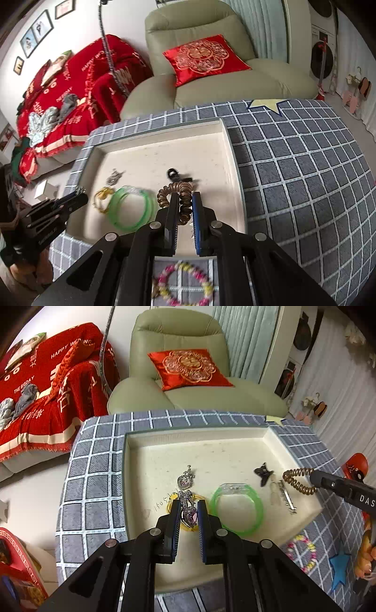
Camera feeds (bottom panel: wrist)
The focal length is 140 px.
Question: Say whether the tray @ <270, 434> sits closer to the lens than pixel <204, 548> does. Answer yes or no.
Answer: no

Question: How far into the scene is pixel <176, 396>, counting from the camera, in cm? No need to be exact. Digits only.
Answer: 60

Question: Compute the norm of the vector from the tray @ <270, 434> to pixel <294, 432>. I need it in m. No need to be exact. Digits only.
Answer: 0.18

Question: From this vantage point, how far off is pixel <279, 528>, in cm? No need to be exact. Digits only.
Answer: 17

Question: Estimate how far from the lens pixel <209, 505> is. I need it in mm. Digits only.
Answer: 179

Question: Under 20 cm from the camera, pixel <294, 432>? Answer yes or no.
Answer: no

